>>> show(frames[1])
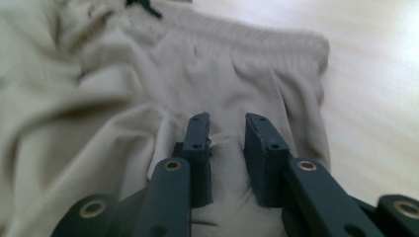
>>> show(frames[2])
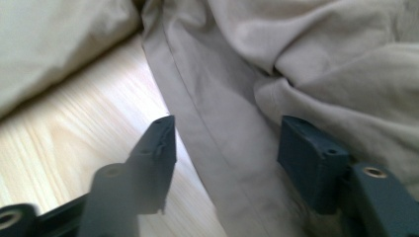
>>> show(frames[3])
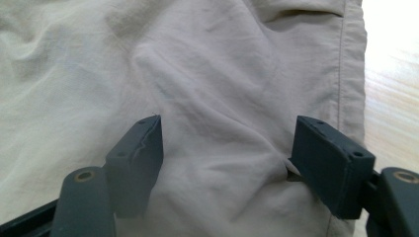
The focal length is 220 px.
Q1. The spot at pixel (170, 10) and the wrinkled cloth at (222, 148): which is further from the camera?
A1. The spot at pixel (170, 10) sits farther back.

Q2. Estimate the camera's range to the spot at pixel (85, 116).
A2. It's roughly 13.0 centimeters from the lens.

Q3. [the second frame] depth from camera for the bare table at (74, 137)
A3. Depth: 14.4 centimeters.

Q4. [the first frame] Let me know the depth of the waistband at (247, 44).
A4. Estimated at 19.8 centimeters.

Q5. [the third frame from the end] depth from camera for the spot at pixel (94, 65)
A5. The depth is 20.2 centimeters.

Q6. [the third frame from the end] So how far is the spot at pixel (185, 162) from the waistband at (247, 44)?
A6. roughly 15.7 centimeters

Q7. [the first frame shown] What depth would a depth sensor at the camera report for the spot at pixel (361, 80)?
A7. Looks like 17.6 centimeters.

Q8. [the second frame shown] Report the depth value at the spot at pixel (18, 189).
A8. That's 13.1 centimeters.

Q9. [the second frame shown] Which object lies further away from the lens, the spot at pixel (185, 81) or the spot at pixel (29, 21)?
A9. The spot at pixel (29, 21) sits farther back.

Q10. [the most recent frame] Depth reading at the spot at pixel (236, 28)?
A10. Approximately 16.4 centimeters.

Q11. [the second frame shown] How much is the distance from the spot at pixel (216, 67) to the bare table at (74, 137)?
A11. Estimated: 10.8 centimeters.

